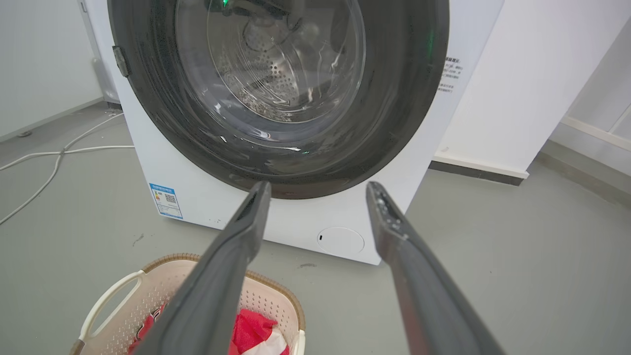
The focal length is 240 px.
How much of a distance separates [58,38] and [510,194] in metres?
1.975

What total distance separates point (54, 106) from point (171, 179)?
2.929 feet

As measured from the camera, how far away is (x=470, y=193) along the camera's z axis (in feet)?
3.257

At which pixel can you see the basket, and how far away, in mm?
(276, 296), 426 mm

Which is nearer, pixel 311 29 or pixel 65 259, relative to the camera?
pixel 311 29

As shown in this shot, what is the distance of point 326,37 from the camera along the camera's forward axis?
374 millimetres

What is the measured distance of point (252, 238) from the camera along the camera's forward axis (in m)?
0.088

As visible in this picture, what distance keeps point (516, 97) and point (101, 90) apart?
1.785 m

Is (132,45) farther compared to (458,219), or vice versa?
(458,219)

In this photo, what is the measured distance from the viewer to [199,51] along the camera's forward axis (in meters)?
0.402

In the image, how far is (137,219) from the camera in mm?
692

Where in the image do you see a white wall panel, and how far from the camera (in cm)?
(517, 88), 82.4 cm

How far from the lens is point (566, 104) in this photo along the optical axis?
0.821 metres

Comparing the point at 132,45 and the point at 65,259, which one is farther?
the point at 65,259

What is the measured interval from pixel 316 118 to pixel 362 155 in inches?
4.25

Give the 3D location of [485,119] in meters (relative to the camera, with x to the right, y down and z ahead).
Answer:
(0.659, -0.211, 0.906)

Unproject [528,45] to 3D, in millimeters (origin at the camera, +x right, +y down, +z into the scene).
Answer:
(699, -418, 745)

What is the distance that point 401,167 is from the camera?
445 millimetres

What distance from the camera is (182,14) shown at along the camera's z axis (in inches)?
14.26
